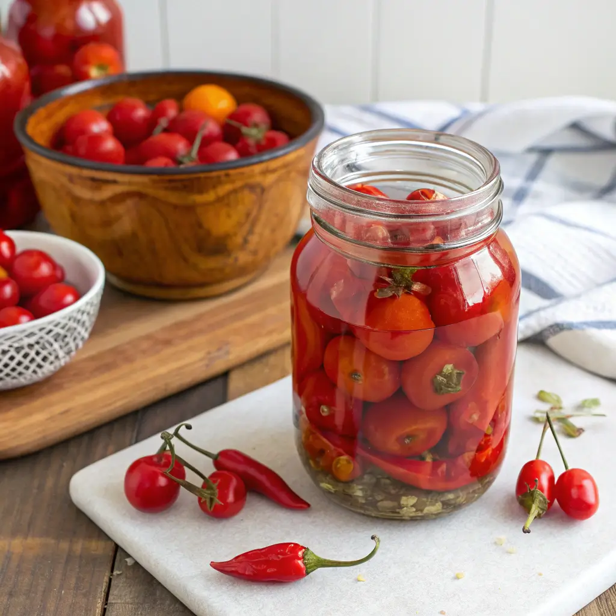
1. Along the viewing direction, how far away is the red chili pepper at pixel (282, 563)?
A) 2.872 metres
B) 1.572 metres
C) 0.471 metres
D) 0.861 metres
C
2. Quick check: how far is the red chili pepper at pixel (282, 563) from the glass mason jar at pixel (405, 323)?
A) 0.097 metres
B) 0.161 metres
A
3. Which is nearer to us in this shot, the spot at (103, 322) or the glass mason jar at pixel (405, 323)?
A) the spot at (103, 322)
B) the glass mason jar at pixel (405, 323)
B
